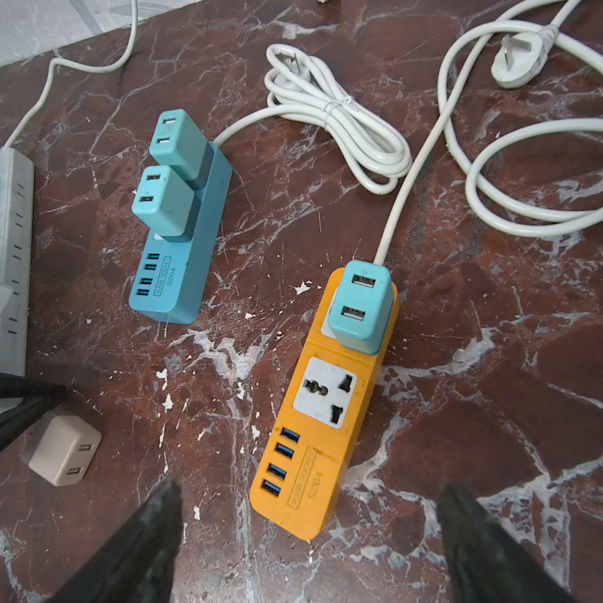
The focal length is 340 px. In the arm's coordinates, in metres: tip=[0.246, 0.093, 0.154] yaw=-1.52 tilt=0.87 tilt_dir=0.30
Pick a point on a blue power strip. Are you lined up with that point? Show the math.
Blue power strip: pixel (175, 265)
Where the gripper would land, going straight down: (371, 469)
Offset right in the picture: about -0.150 m
Offset up in the picture: about 0.146 m
Picture right, in the arm's axes = (cos(yaw), sin(yaw)) = (cos(-1.52), sin(-1.52)) = (0.051, -0.999)
Picture up, in the arm's axes = (-sin(yaw), cos(yaw)) = (0.999, 0.051)
Move = offset right * picture right + offset up * picture up = -0.150 * (0.051, -0.999) + 0.146 * (0.999, 0.051) = (0.138, 0.157) m
New position = tip + move = (0.246, 0.093) + (0.138, 0.157) = (0.384, 0.250) m
Distance to move = sqrt(0.138^2 + 0.157^2) = 0.209 m
Lined up (within 0.02 m)? 0.209 >= 0.02, so no
